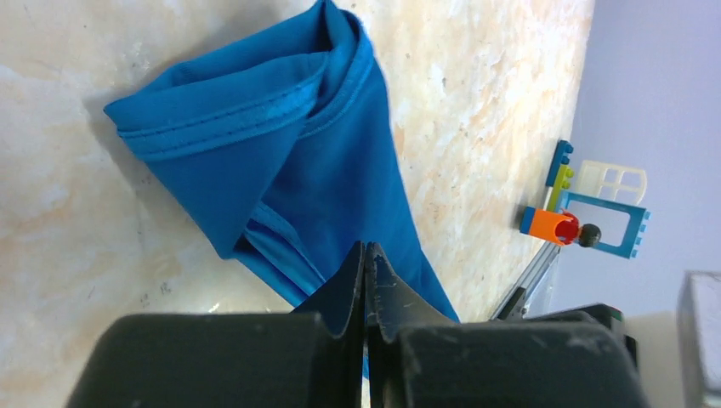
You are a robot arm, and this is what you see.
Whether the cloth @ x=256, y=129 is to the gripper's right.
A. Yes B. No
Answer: B.
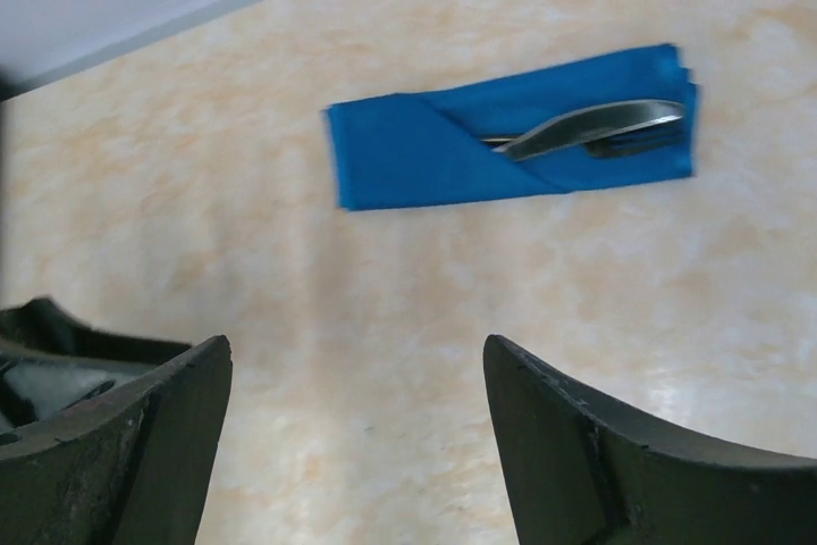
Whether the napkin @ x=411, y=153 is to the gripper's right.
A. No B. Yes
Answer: B.
